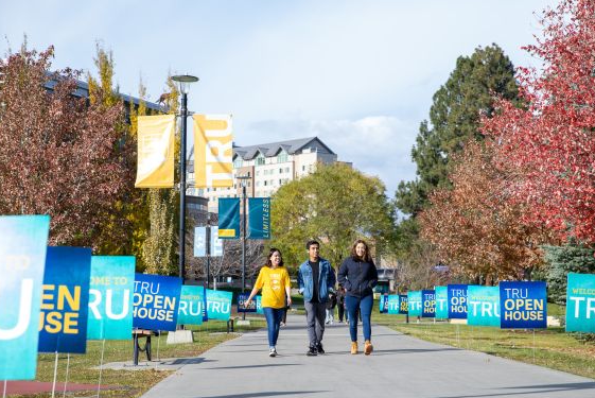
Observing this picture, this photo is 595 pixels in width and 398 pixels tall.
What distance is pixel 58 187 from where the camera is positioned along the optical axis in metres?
30.3

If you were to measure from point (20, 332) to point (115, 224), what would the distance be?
30.7 metres

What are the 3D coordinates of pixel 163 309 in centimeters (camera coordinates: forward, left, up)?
(1489, 220, -181)

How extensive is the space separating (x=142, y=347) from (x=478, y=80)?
190 ft

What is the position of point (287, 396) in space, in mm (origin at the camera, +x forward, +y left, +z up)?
(9881, 104, -2158)

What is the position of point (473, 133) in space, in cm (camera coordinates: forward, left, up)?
(7186, -1404, 524)

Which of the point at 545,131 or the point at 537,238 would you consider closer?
the point at 545,131

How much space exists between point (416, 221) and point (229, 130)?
59.7 metres

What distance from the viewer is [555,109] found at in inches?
833

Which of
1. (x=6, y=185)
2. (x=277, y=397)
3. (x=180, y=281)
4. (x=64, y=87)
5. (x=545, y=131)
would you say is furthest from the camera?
(x=64, y=87)

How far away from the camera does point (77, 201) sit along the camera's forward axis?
100ft

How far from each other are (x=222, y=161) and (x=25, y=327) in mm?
13880

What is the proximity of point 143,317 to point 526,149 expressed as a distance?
442 inches

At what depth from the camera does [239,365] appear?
1454 cm

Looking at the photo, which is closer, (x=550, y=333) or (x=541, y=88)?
(x=541, y=88)

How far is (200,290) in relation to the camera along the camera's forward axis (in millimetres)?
22864

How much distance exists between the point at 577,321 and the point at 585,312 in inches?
8.4

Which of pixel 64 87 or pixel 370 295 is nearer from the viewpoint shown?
pixel 370 295

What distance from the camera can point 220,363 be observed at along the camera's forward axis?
15.0 metres

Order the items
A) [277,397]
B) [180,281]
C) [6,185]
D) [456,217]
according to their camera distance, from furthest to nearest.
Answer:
[456,217] > [6,185] > [180,281] > [277,397]

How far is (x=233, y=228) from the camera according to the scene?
3779 cm

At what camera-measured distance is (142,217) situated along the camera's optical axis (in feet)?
147

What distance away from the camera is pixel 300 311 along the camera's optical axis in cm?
6674
